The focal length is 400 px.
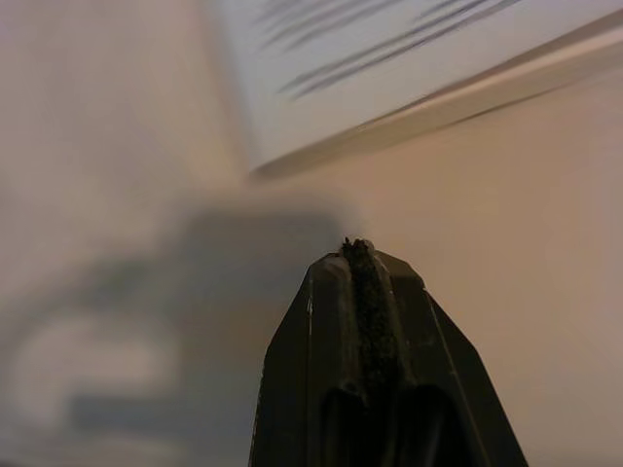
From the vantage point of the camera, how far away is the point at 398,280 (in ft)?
0.25

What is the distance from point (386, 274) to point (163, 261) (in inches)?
2.73

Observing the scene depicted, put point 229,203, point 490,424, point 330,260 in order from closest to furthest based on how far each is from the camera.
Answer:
point 490,424 < point 330,260 < point 229,203

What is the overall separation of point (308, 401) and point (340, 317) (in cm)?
1.6

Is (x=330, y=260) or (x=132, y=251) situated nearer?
(x=330, y=260)

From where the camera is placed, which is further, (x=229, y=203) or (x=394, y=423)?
(x=229, y=203)

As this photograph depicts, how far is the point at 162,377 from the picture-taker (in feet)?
0.36

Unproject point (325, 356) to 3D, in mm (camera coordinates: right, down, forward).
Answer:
(2, 20, 63)

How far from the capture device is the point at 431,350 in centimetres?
6.3

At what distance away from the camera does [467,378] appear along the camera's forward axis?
0.203ft

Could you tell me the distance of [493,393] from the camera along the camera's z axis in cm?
6.2

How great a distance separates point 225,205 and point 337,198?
0.03 meters

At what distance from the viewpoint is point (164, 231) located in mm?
115

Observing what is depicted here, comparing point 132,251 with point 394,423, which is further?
point 132,251

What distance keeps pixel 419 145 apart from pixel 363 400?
69 millimetres

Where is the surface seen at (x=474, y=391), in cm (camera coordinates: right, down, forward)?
(2.5, 2.5, 6.1)

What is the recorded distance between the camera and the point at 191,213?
0.12 metres

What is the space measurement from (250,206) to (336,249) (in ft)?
0.09

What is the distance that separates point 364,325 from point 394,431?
0.02 metres

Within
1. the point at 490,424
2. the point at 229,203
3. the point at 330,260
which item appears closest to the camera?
the point at 490,424

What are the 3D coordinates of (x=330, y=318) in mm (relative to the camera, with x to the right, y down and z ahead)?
(3, 16, 69)

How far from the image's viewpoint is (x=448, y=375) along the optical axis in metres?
0.06

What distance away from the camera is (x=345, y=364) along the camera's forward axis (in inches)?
2.40
